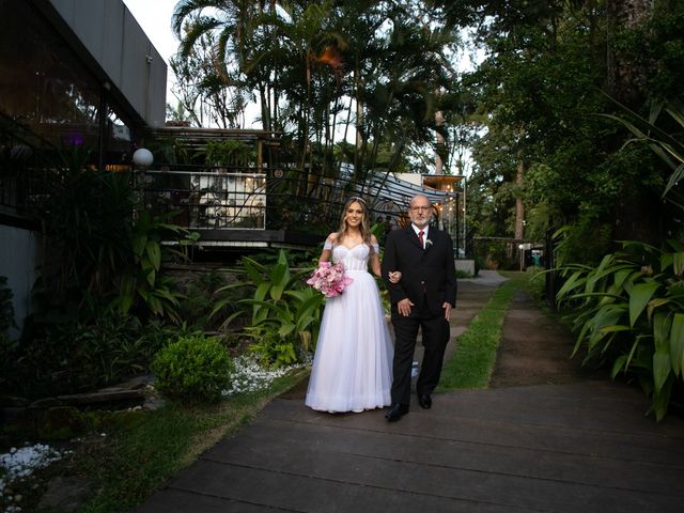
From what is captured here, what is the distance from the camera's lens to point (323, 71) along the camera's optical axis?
15086 mm

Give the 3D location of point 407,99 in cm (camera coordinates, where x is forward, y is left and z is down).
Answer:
(1700, -189, -449)

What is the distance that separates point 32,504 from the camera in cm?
324

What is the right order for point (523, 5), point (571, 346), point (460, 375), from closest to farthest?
point (460, 375), point (571, 346), point (523, 5)

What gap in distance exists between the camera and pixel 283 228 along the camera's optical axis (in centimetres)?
1219

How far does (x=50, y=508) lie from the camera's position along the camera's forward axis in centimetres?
317

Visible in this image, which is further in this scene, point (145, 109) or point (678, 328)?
point (145, 109)

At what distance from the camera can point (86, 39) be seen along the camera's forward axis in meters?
8.46

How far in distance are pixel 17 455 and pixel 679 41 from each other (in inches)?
251

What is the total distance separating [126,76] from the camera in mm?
10781

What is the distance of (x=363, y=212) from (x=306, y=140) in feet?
34.3

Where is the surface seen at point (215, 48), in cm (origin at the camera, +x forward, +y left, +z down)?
(1555, 332, -546)

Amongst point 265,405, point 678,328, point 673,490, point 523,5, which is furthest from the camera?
point 523,5

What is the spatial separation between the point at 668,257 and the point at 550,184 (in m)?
1.68

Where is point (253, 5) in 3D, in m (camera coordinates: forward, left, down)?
(14.73, 2.19, -6.23)

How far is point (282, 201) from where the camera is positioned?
12.5 metres

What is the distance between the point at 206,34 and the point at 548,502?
14434mm

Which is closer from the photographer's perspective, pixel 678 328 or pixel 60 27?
pixel 678 328

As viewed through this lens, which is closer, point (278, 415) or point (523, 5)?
point (278, 415)

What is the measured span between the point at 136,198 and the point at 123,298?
167 centimetres

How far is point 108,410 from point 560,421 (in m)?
3.72

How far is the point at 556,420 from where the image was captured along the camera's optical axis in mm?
4605

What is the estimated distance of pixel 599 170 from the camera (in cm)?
589
